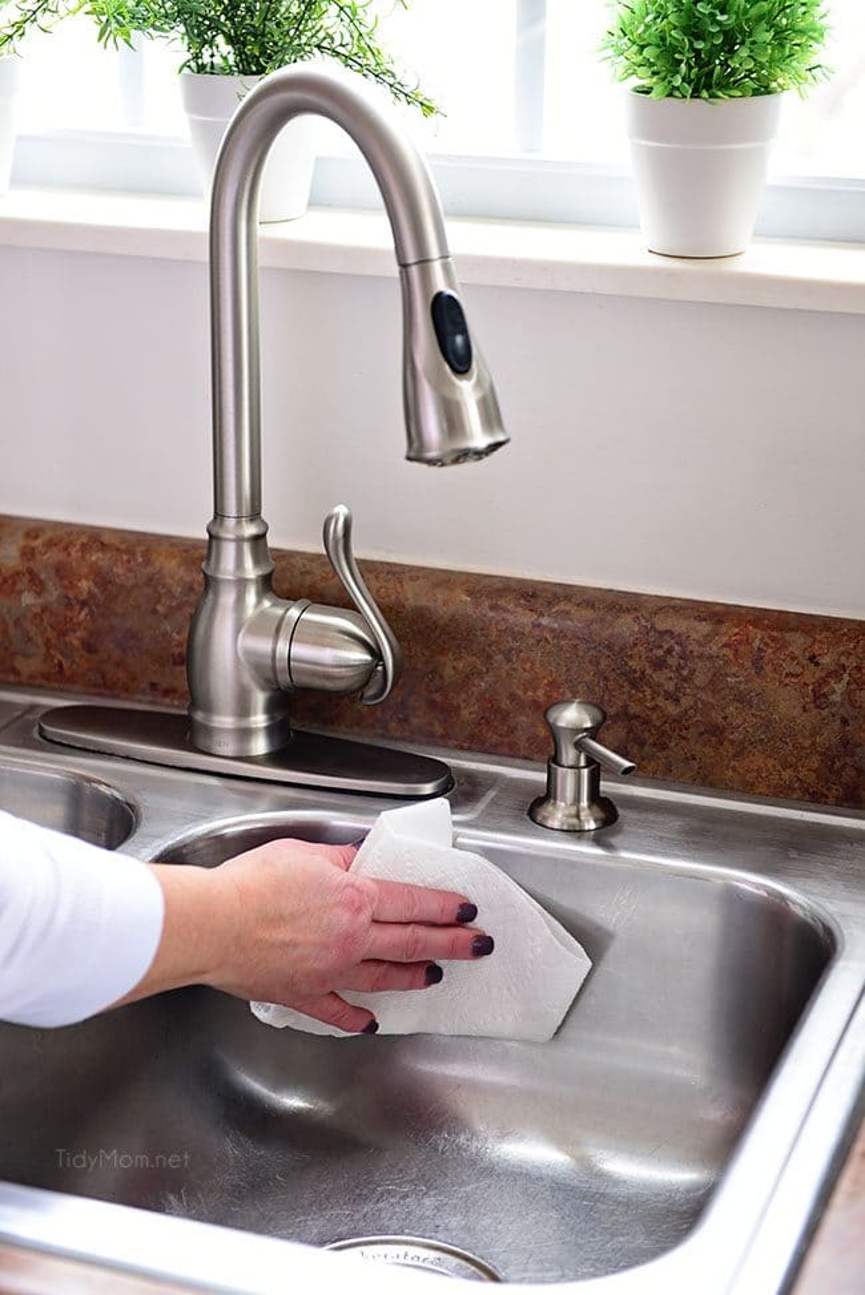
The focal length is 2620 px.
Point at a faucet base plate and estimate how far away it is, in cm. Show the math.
Position in the image: (274, 766)
Edge pixels: (39, 722), (450, 782)
Span in pixels = √((450 - 39)² + (782 - 722)²) = 415 px
Physical span ≈ 24.5 cm
Depth = focal length × physical span / span in pixels = 2620 × 24.5 / 415 = 154.7 cm
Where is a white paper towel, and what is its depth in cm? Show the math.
Position in the image: (475, 984)
Edge pixels: (361, 846), (555, 1029)
Span in pixels = √((555 - 361)² + (1029 - 846)²) = 267 px
Physical span ≈ 14.6 cm
Depth = focal length × physical span / span in pixels = 2620 × 14.6 / 267 = 143.3 cm
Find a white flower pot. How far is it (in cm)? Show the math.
Position in the image: (700, 170)
Edge pixels: (686, 255), (712, 100)
Span in pixels = √((712 - 686)² + (255 - 100)²) = 157 px
Physical span ≈ 8.9 cm
Depth = focal length × physical span / span in pixels = 2620 × 8.9 / 157 = 148.5 cm
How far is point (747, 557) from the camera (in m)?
1.512
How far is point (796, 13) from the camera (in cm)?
143.7
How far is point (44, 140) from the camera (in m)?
1.719
